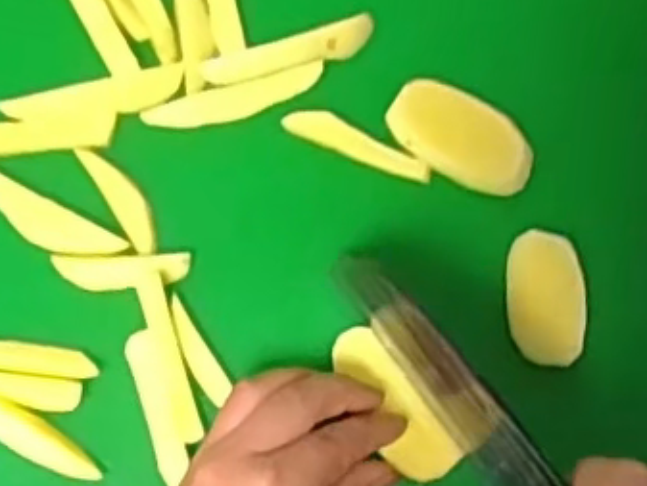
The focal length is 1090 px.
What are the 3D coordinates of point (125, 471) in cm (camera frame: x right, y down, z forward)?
(-8.3, 9.6, 45.4)

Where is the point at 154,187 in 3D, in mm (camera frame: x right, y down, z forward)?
(-73, -23, 481)

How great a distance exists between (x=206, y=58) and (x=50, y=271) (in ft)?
0.375

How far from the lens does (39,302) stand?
1.540 feet

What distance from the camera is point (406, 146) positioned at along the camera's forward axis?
0.478 metres

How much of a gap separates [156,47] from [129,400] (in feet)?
0.507

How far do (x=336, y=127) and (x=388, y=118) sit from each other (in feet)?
0.075

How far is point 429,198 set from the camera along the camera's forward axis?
1.596 feet

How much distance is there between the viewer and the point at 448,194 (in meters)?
0.485

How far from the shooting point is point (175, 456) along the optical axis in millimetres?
450

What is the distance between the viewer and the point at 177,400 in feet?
1.493

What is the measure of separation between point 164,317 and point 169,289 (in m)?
0.014

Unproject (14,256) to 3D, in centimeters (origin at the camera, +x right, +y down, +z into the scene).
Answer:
(-13.2, 0.6, 47.3)

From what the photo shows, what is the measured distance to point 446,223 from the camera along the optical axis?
1.590 ft

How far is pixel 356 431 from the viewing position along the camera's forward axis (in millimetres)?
431

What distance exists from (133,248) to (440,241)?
13.4 cm

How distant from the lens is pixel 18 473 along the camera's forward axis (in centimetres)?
45.7
